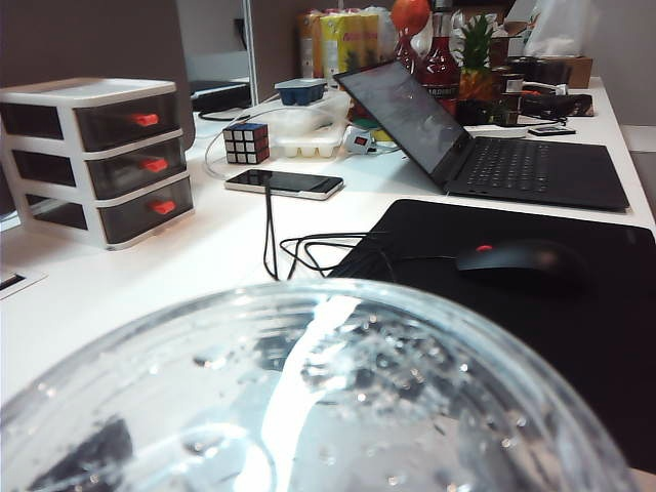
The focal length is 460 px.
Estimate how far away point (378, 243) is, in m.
0.493
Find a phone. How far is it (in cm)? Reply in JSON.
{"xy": [313, 187], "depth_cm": 65.5}
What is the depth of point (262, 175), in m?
0.705
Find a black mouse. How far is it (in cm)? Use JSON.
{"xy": [540, 265], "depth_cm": 39.2}
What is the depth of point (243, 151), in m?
0.790
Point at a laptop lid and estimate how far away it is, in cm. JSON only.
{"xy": [420, 125], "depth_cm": 73.0}
